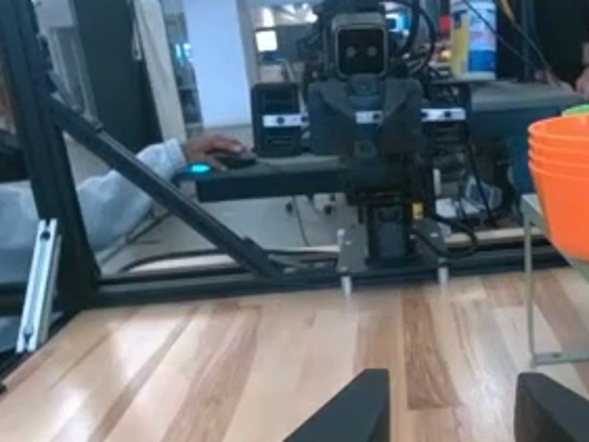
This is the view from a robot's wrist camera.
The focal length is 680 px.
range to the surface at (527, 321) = 56.4 centimeters
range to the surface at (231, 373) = 58.5 centimeters
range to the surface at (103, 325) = 75.5 centimeters
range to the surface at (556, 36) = 193.5 centimeters
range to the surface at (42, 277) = 75.5 centimeters
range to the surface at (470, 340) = 57.8 centimeters
